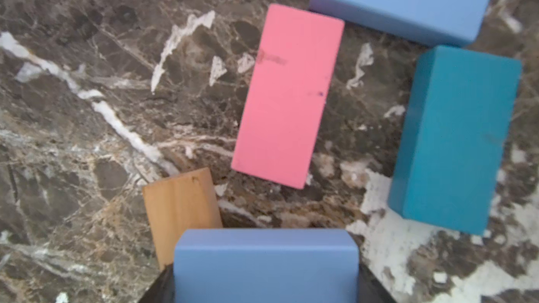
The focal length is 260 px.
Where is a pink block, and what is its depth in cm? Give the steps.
Location: (302, 36)
Edge pixels: (249, 87), (324, 105)
Size in the image = √((324 - 249)² + (105 - 87)²) = 77 px
Actual size ≈ 2.8 cm
Depth = focal length · actual size / size in the image = 260 · 2.8 / 77 = 9.5 cm
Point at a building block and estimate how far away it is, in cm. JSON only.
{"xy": [463, 89], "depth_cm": 9.2}
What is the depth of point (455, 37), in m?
0.092
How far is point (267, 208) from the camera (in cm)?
11.3
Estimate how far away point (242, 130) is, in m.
0.098
